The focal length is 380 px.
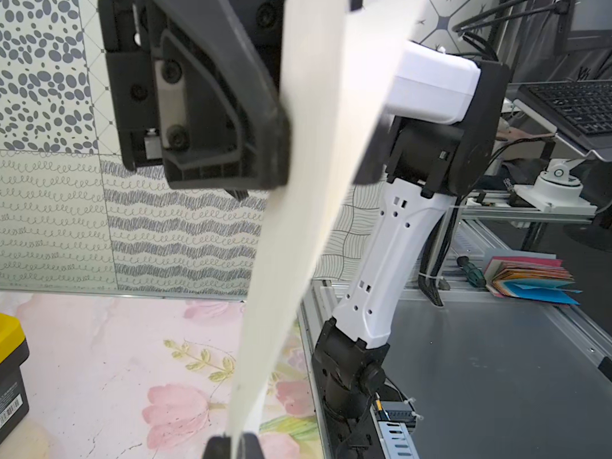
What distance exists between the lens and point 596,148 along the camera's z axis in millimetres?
618

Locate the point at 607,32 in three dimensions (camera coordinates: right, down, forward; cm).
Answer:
(41.9, -26.4, 65.6)

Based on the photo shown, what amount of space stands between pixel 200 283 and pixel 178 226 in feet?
0.466

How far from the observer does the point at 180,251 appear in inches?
31.31

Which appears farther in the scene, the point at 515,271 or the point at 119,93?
the point at 515,271

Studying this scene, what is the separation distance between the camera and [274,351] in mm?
83

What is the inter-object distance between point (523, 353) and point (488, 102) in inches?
21.00

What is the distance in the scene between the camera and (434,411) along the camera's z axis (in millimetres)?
640

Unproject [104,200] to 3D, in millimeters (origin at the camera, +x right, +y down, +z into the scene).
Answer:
(-410, -56, 721)

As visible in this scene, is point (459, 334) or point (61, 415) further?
point (459, 334)

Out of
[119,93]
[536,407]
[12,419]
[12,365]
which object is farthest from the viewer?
[536,407]

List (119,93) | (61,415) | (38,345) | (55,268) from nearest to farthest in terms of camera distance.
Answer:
(119,93)
(61,415)
(38,345)
(55,268)

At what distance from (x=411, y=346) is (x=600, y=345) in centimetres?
35.6

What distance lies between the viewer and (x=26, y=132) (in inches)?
25.20

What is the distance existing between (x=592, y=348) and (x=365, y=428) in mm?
504

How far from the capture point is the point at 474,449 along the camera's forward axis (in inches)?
23.41

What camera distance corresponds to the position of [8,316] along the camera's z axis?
0.423 meters

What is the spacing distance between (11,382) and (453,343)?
73.2cm

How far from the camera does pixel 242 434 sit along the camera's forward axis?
0.274 ft

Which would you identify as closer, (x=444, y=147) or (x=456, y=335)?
(x=444, y=147)

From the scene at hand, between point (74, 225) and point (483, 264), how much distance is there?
910 millimetres

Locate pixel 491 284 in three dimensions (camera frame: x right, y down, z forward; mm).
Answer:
(393, 116, 940)

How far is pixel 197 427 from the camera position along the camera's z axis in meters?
0.529
